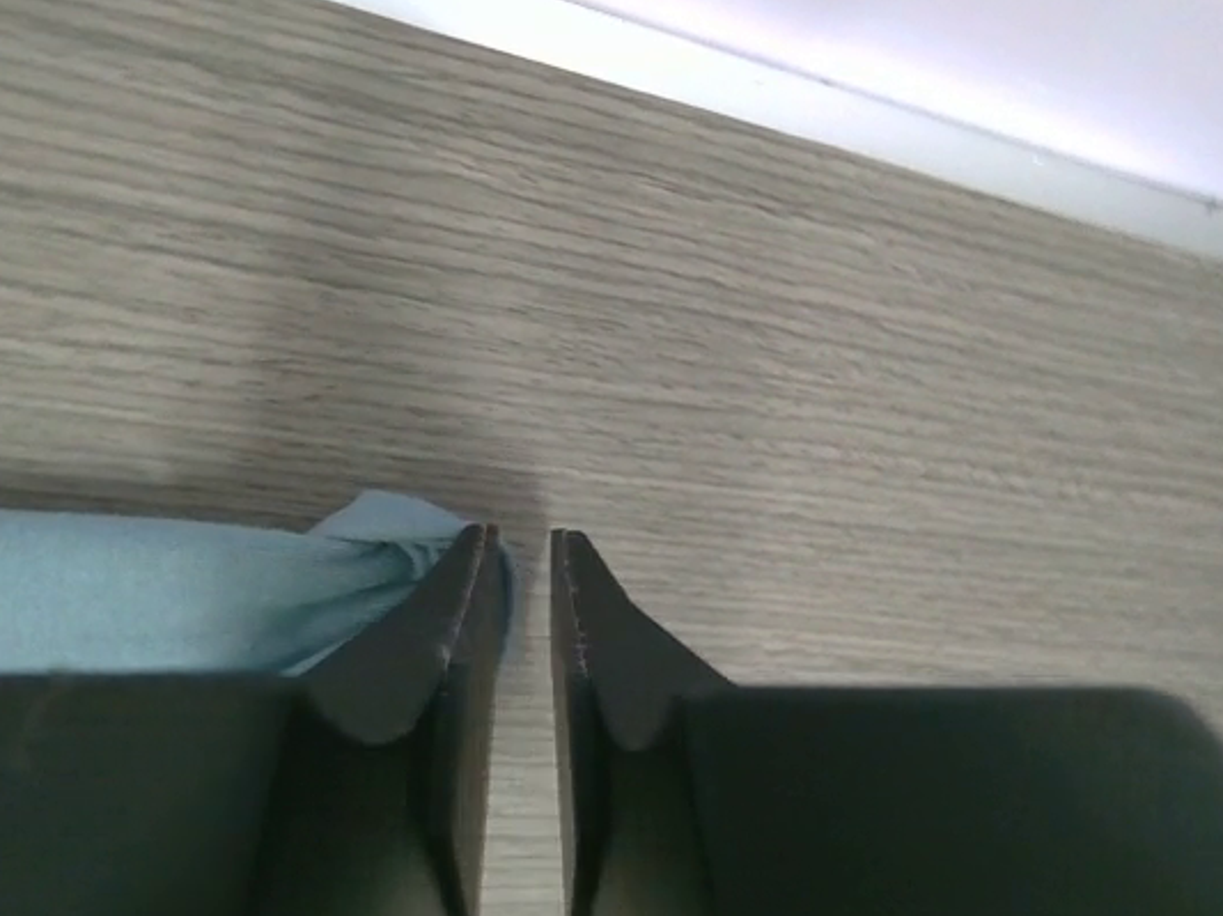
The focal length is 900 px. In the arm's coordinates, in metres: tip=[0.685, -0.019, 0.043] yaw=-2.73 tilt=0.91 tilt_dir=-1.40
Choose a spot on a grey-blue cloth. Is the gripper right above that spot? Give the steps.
Grey-blue cloth: pixel (377, 542)
Spot straight below the gripper: (500, 536)
Offset right in the picture ≈ -0.023 m
Offset up in the picture ≈ 0.000 m
Picture right, in the arm's axes = (cos(yaw), sin(yaw)) = (cos(-2.73), sin(-2.73)) = (-0.916, -0.400)
Picture up, in the arm's axes = (-sin(yaw), cos(yaw)) = (0.400, -0.916)
Move = offset right · picture right + offset up · picture up = -0.023 · (-0.916, -0.400) + 0.000 · (0.400, -0.916) = (0.021, 0.009) m
Goal = tip + move = (0.685, -0.019) + (0.021, 0.009) = (0.706, -0.010) m
Length of the move = √(0.021² + 0.009²) = 0.023 m
Lined up (within 0.02 m)? 0.023 ≥ 0.02, so no
